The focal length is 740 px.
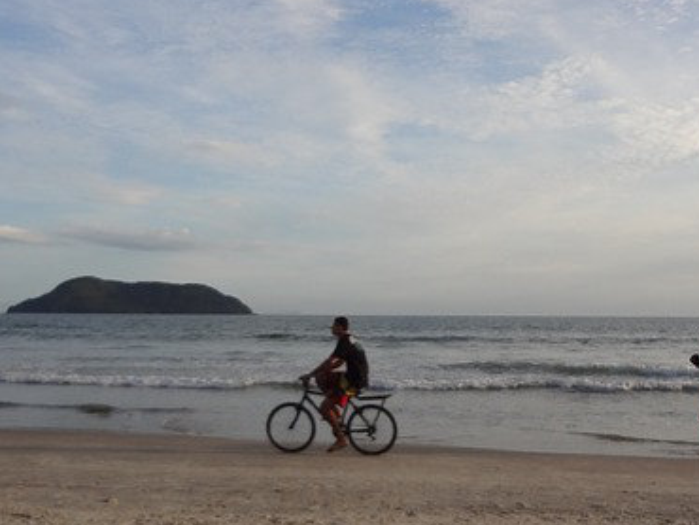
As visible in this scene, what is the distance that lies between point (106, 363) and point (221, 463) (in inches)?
828

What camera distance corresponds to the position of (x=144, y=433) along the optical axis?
1318cm

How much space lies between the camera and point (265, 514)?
23.5 ft

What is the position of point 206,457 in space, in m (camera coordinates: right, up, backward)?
(-2.09, -2.87, -10.71)

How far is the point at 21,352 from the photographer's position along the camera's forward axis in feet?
117

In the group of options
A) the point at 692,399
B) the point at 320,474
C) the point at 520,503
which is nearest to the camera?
the point at 520,503

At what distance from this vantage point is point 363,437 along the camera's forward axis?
11.6 m

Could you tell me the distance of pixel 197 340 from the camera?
155 feet

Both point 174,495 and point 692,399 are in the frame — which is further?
point 692,399

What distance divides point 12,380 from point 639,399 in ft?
58.5

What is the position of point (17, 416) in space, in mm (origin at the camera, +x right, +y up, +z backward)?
(-6952, -3245, -15273)

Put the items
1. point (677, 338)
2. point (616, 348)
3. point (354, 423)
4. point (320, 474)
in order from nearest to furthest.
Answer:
point (320, 474)
point (354, 423)
point (616, 348)
point (677, 338)

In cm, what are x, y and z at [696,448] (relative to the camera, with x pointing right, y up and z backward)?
(594, -321, -1278)

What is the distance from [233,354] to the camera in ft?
119

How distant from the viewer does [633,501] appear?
26.8 feet

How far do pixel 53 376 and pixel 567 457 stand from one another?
16.6m

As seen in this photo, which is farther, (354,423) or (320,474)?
(354,423)

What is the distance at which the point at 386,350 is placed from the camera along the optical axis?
39890mm

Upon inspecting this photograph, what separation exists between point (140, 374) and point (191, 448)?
564 inches

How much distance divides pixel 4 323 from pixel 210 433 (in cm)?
6666

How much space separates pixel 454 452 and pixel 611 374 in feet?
51.1

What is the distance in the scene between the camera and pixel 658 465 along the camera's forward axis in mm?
10818

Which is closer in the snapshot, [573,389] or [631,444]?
[631,444]
